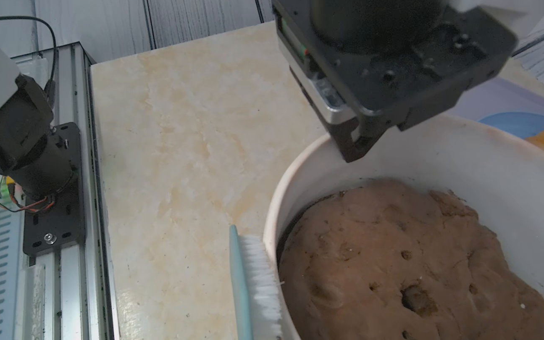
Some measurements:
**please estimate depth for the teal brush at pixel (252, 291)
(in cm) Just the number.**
10.5

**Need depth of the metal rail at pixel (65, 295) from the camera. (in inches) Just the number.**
11.3

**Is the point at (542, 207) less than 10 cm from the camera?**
No

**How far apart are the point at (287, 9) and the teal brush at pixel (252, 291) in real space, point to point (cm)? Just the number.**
12.8

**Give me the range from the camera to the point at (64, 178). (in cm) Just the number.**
35.2

